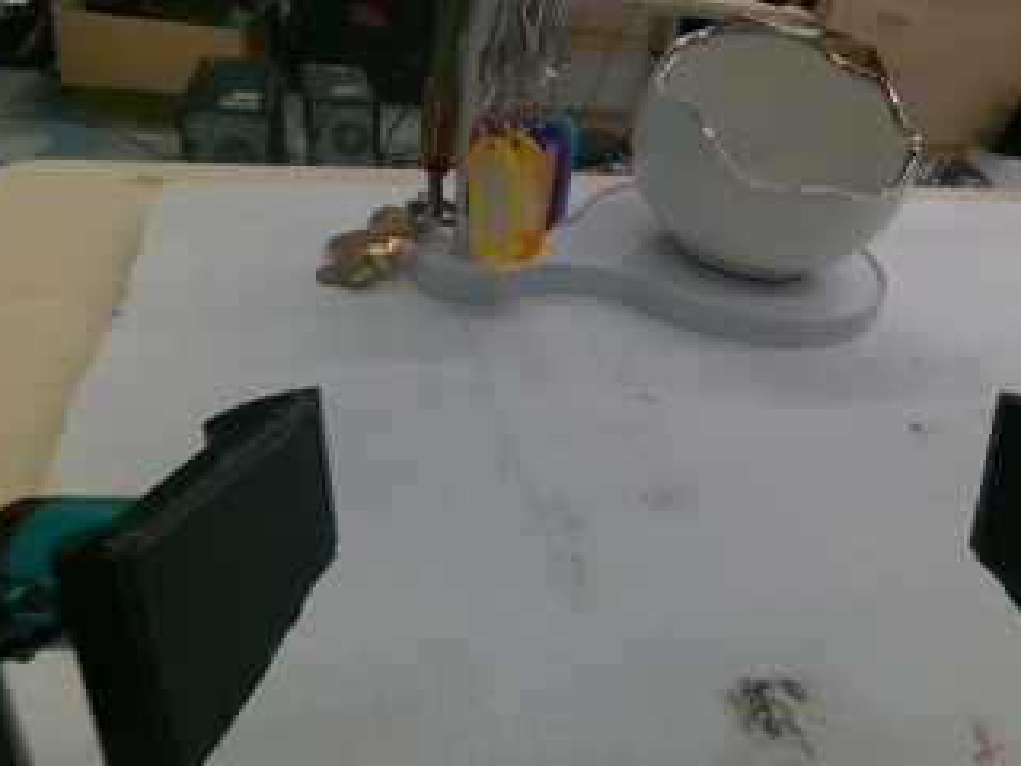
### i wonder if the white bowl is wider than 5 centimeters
Yep.

